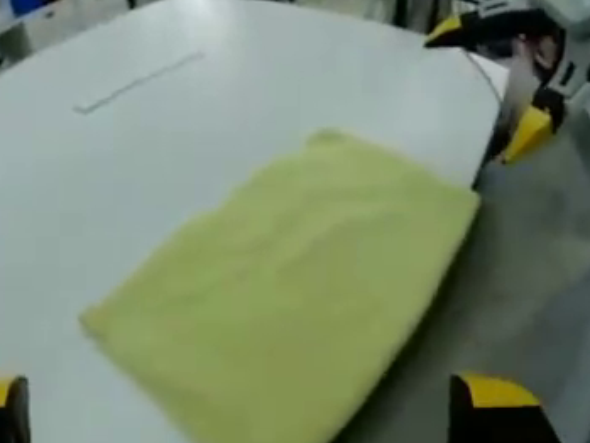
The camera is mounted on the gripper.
How far away from the viewer does the surface at column 413, row 432 sit? Tell me briefly. -> Roughly 21.8 centimetres from the viewpoint.
Work out how far the surface at column 416, row 381 is from the camera's viewpoint. Tell me briefly. -> That's 24.6 centimetres.
Measure how far the surface at column 413, row 432 and the surface at column 318, row 227 are from each other. Tell me briefly. -> approx 20.2 centimetres
Let me know the depth of the surface at column 318, row 227. Tell me briefly. -> Roughly 34.1 centimetres from the viewpoint.
please estimate depth for the surface at column 264, row 229
Tell me briefly. -> That's 33.9 centimetres.
What's the distance to the surface at column 398, row 14 from the camera position? Tell me briefly. -> The surface at column 398, row 14 sits about 98.5 centimetres away.
the surface at column 93, row 196 further from lens than the surface at column 497, row 73
Answer yes or no. -> No
